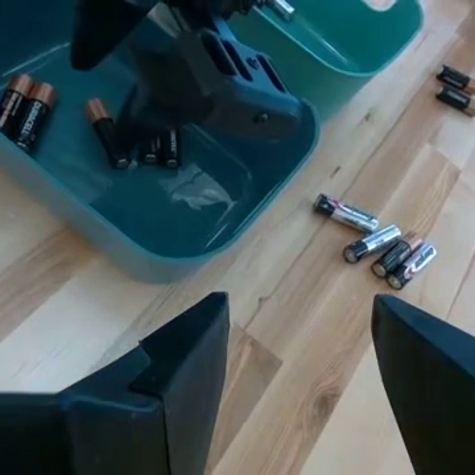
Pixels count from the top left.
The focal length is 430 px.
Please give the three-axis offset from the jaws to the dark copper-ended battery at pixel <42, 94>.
6.0 inches to the left, 2.1 inches up, 7.4 inches forward
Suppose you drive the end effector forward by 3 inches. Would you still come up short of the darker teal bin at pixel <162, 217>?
yes
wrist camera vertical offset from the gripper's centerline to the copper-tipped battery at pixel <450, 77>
2.6 inches up
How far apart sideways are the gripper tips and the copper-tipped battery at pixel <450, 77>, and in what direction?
7.2 inches to the right
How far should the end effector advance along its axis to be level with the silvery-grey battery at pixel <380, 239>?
around 8.1 inches
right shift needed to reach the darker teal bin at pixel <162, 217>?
no
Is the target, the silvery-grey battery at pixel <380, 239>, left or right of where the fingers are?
right
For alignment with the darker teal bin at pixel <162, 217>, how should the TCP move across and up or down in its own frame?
3.0 inches to the left, 0.9 inches down
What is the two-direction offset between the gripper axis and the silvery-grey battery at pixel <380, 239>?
3.0 inches to the right, 2.0 inches down
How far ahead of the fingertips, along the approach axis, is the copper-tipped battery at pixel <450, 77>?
around 15.1 inches
